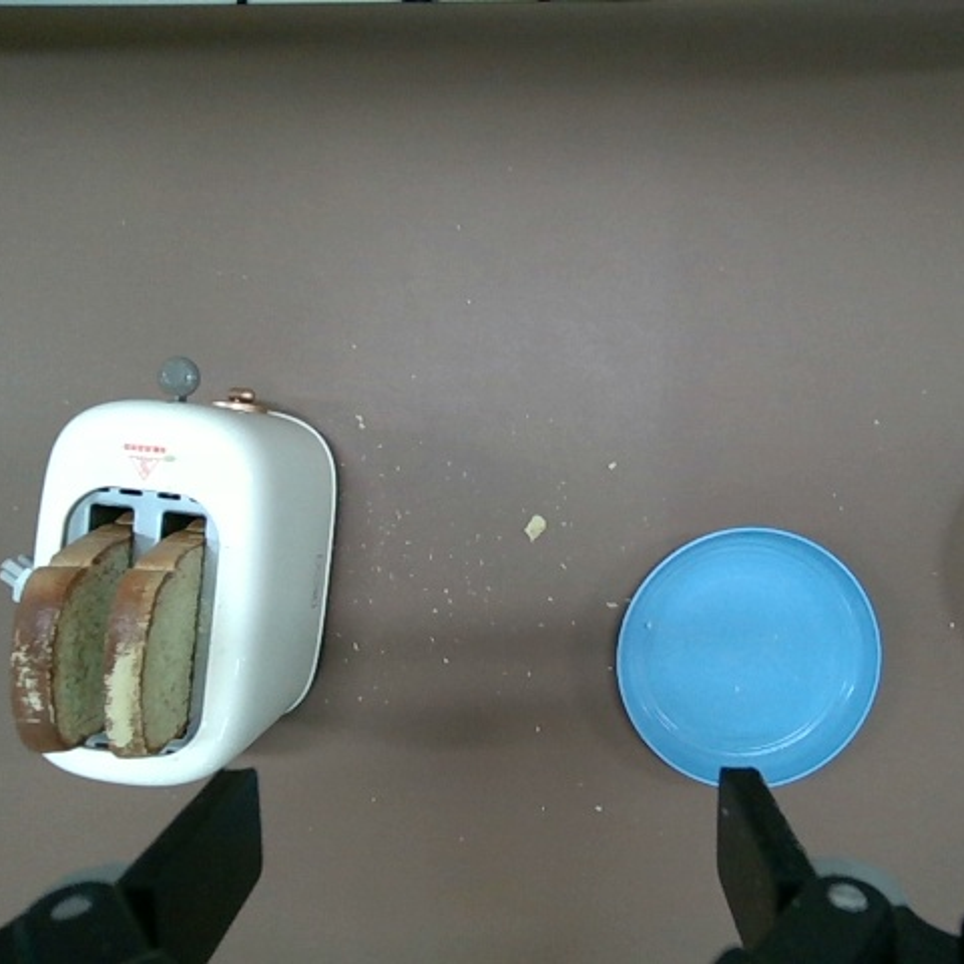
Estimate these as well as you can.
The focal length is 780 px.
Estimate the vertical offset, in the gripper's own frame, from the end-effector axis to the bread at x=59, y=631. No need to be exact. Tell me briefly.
Shift 1 inch down.

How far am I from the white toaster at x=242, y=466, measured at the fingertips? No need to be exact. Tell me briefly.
It's 13 inches.

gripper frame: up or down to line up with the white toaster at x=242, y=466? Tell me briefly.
You'd move up.

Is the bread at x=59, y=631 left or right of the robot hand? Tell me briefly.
For the bread at x=59, y=631, it's left.

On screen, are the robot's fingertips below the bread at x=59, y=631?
Yes.

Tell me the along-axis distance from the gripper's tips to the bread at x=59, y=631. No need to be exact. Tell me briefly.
8 inches or so.

